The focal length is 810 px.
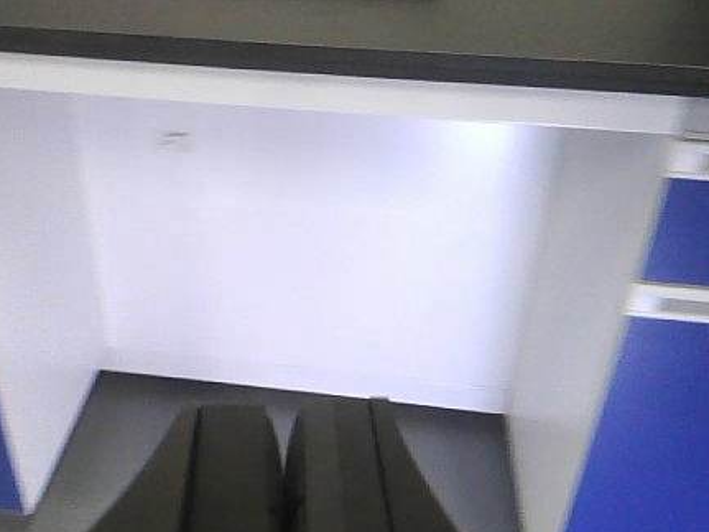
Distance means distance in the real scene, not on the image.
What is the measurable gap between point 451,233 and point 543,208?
4.93 inches

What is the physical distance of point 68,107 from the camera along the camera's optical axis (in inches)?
42.11

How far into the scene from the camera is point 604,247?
842mm

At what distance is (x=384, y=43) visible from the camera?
25.82 inches

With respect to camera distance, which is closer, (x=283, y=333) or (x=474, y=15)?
(x=474, y=15)

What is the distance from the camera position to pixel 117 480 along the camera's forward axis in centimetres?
115.8

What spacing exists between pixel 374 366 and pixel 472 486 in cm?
23.1

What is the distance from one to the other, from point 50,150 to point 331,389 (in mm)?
599

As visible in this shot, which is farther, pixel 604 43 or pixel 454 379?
pixel 454 379

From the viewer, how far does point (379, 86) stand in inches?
25.88

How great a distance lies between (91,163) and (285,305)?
35.8cm

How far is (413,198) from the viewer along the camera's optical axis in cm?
111.7

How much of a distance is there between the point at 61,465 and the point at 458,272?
0.642 meters

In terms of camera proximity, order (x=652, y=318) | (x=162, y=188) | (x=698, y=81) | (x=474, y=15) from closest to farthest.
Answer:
(x=698, y=81)
(x=474, y=15)
(x=652, y=318)
(x=162, y=188)

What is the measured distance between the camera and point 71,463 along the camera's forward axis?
3.841 feet

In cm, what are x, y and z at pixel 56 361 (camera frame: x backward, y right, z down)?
(-111.1, -41.6, 13.4)

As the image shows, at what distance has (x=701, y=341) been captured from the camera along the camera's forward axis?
78.5 cm

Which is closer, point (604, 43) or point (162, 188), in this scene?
point (604, 43)

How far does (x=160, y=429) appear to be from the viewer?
124.6 centimetres

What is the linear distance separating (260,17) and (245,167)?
1.427 ft

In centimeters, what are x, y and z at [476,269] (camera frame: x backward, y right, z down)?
(-117.6, 17.2, 0.5)

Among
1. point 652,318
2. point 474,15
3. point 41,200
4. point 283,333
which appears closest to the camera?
point 474,15

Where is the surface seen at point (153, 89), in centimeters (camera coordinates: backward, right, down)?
(-68.1, -17.1, -15.1)
